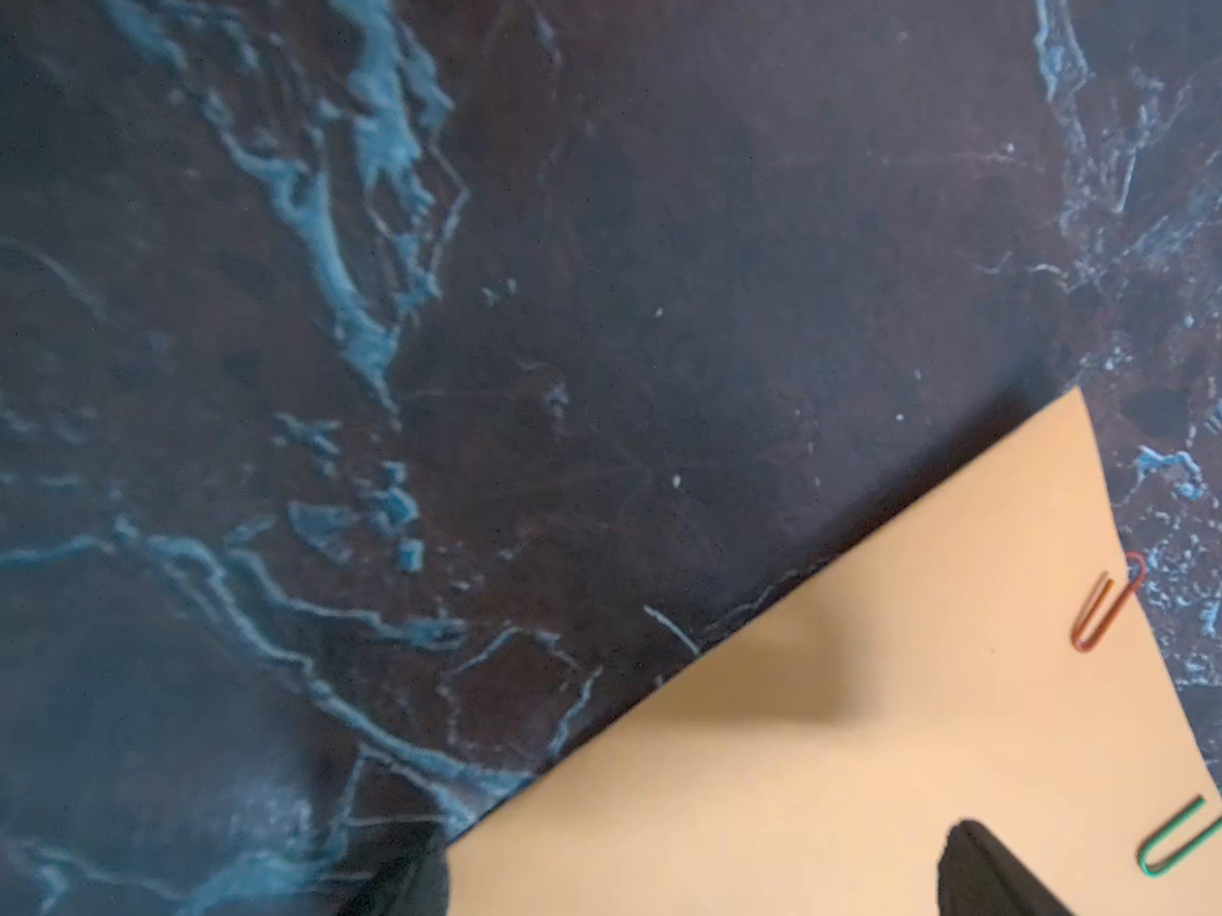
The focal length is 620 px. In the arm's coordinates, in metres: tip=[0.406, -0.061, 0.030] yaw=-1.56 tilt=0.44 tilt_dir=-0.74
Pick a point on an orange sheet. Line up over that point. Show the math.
Orange sheet: pixel (695, 901)
Going straight down, the gripper lands at: (676, 800)
Offset right in the picture ≈ 0.004 m
Offset up in the picture ≈ -0.020 m
Picture right, in the arm's axes = (cos(yaw), sin(yaw)) = (cos(-1.56), sin(-1.56)) = (0.011, -1.000)
Picture up, in the arm's axes = (-sin(yaw), cos(yaw)) = (1.000, 0.011)
Move = offset right × picture right + offset up × picture up = 0.004 × (0.011, -1.000) + (-0.020) × (1.000, 0.011) = (-0.020, -0.004) m
Target = tip + move = (0.406, -0.061) + (-0.020, -0.004) = (0.386, -0.065) m
Length of the move = √((-0.020)² + (-0.004)²) = 0.02040 m
Lined up before the move (within 0.02 m)? 0.02040 ≥ 0.02, so no
